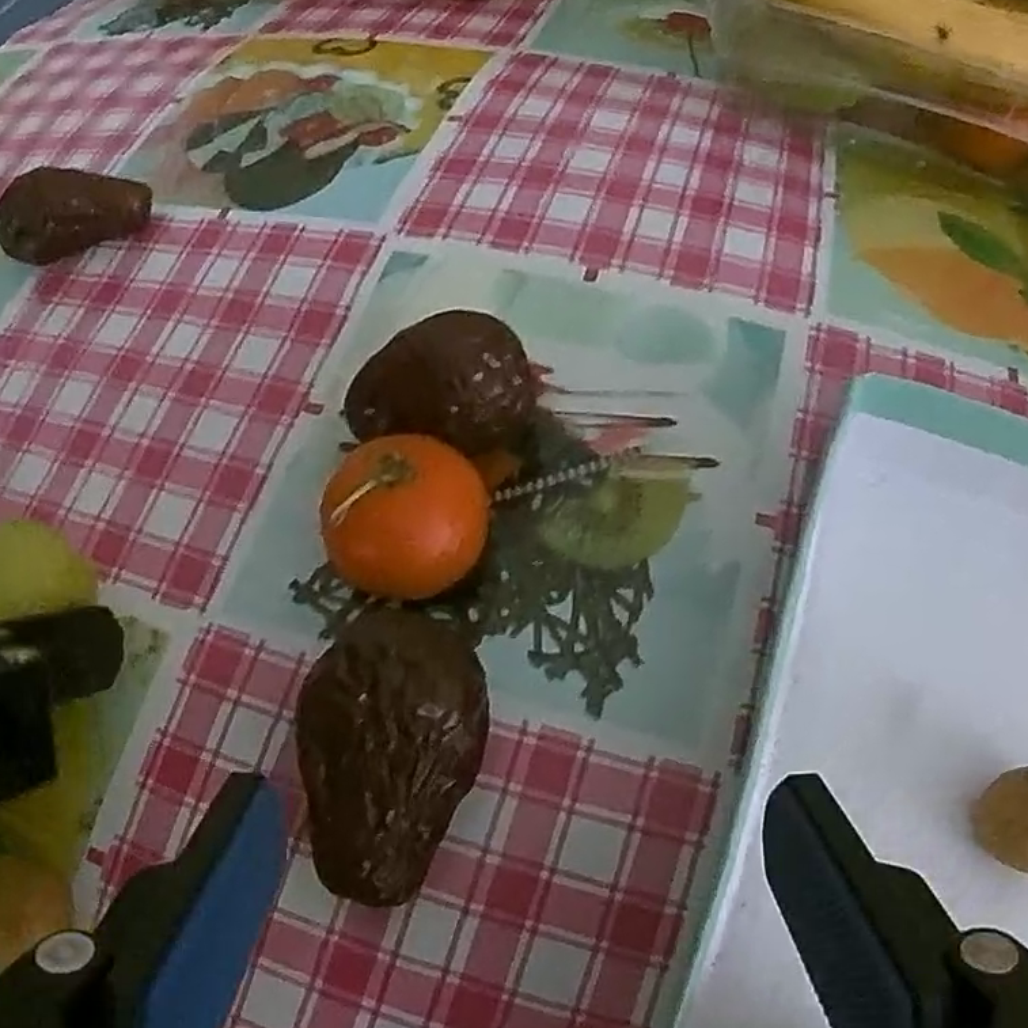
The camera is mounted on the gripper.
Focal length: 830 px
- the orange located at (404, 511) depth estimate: 165 mm
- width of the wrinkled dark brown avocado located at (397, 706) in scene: 34 mm
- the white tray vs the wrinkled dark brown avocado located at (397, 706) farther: the white tray
